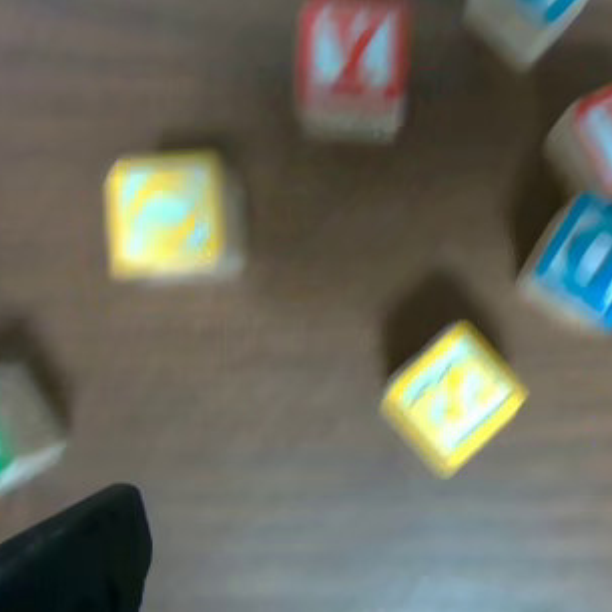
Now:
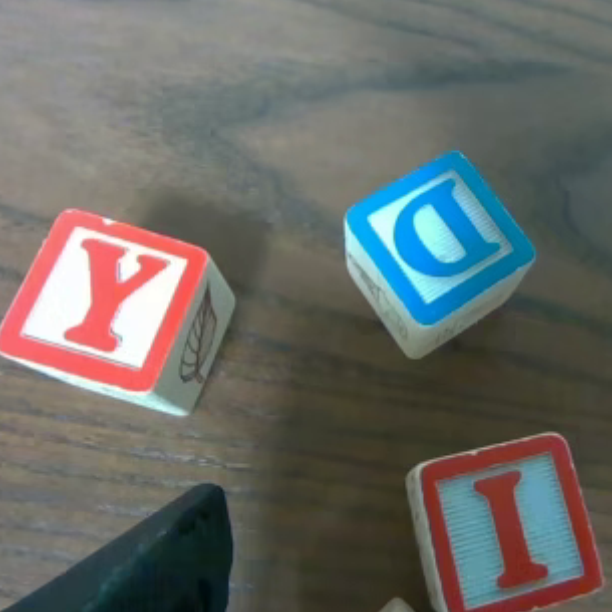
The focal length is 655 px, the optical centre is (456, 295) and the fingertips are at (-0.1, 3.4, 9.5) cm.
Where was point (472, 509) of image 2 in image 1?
[605, 125]
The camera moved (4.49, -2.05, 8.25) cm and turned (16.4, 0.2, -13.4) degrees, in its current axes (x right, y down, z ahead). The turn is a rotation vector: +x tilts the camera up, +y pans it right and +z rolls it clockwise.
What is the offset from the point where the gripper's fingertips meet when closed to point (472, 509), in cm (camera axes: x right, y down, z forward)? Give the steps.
Match in image 1: (605, 125)
Lens distortion: small
With the camera's turn undone = (605, 125) rotated by (-16.4, -0.2, 13.4) degrees = (612, 352)
Disparity in y = 352 - 509 = -157 px
Pixels from centre = 352 - 295 = 57 px
Depth = (focal length * move down - pixels from centre * move ahead) / disparity = (655 * (-2.05) - 57 * 8.25) / (-157) = (-1342.75 - 470.25) / (-157) = -1813 / (-157) = 11.5 cm
Right of the camera = (x - centre x) * depth / focal length = (472 - 456) * 11.5 / 655 = 0.3 cm
Down from the camera = (y - centre y) * depth / focal length = (509 - 295) * 11.5 / 655 = 3.8 cm
Offset = (right, down, depth) - fingertips = (0.3, 3.8, 11.5) - (-0.1, 3.4, 9.5) = (0.4, 0.4, 2.0) cm
Would closing now pinch that exact spot? no
